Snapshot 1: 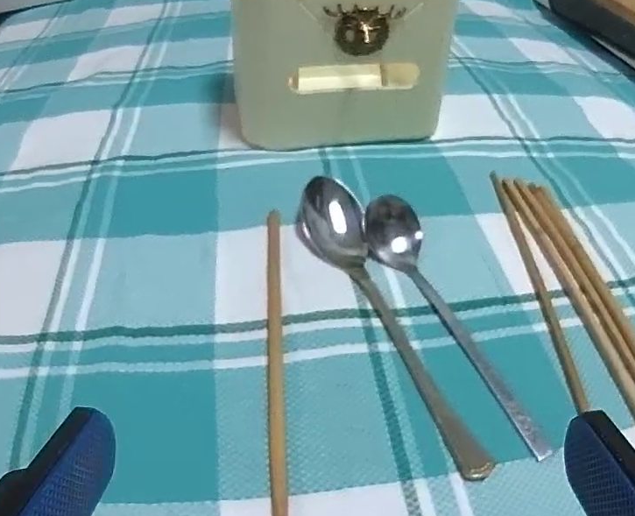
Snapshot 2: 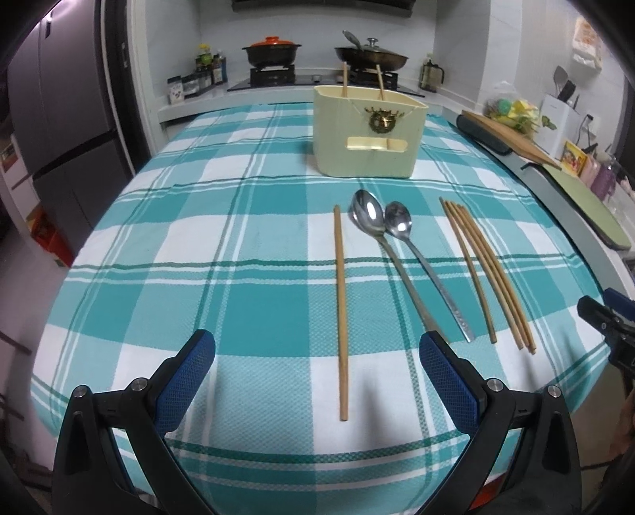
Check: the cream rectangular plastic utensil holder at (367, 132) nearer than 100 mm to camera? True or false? false
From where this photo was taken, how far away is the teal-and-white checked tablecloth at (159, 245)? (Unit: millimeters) Looking through the camera, the teal-and-white checked tablecloth at (159, 245) is about 251 mm away.
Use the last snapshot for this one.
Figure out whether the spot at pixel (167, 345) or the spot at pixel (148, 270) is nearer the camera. Out of the spot at pixel (148, 270) and the spot at pixel (167, 345), closest to the camera is the spot at pixel (167, 345).
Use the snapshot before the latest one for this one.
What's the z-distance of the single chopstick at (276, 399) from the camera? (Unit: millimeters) The range from the camera to the single chopstick at (276, 399) is 238 mm.
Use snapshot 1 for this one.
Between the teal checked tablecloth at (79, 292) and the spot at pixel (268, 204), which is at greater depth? When the teal checked tablecloth at (79, 292) and the spot at pixel (268, 204) are compared by camera distance, the farther is the spot at pixel (268, 204).
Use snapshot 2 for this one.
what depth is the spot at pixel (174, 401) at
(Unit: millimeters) Measured from the camera, the spot at pixel (174, 401) is 68 mm away.
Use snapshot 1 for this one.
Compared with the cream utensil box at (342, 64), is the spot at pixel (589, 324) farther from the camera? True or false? false
